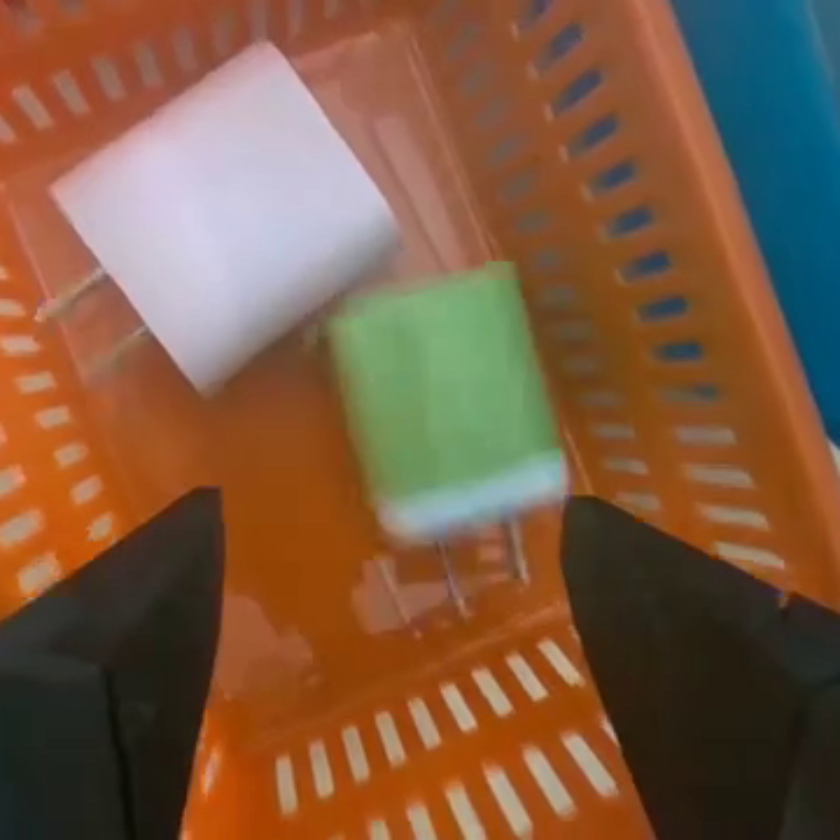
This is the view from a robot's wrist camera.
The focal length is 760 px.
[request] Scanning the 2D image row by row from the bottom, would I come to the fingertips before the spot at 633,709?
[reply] no
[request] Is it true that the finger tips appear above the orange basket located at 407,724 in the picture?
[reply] yes
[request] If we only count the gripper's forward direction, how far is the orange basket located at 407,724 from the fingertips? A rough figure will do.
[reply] around 2 centimeters
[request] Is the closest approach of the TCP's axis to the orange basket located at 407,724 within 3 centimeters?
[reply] no
